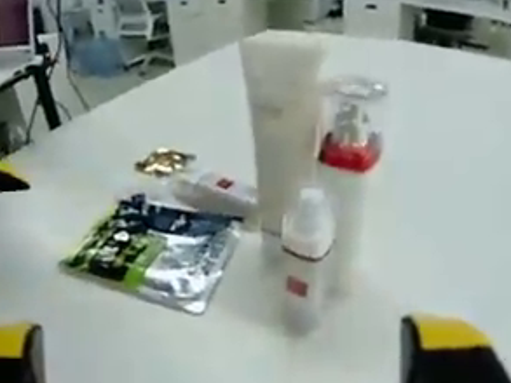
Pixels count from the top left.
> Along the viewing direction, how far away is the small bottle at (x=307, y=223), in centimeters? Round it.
20 centimeters
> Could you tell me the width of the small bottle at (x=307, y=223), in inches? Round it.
1 inch
